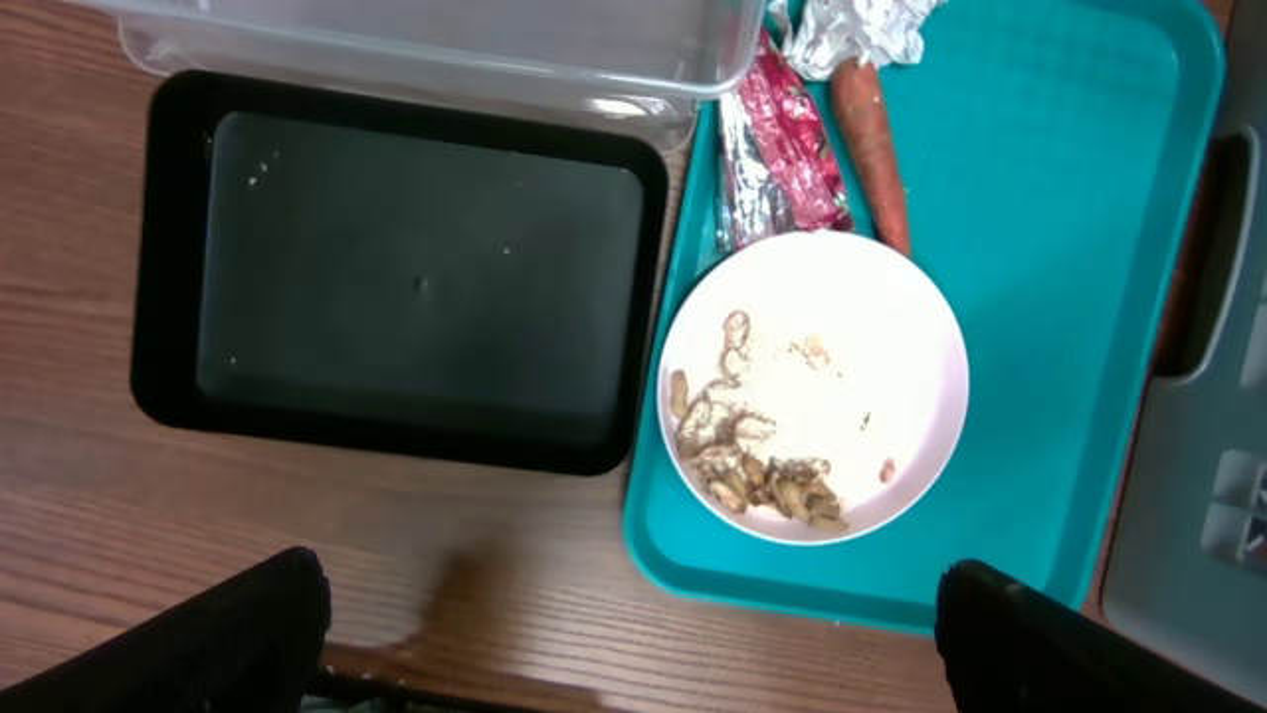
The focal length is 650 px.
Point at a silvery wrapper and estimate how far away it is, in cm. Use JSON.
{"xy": [864, 30], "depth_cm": 34.9}
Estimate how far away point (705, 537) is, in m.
0.405
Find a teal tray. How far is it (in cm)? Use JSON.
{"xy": [1054, 107], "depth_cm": 39.1}
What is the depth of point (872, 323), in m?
0.390
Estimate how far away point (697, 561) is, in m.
0.407
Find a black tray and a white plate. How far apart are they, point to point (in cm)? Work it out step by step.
Black tray: pixel (392, 290), depth ≈ 37.7 cm
White plate: pixel (816, 284), depth ≈ 38.3 cm
Difference across the image ≈ 25.0 cm
Depth difference = 38.3 − 37.7 = 0.6 cm
Straight-line distance = √(difference across the image² + depth difference²) = √(25.0² + 0.6²) = 25.0 cm
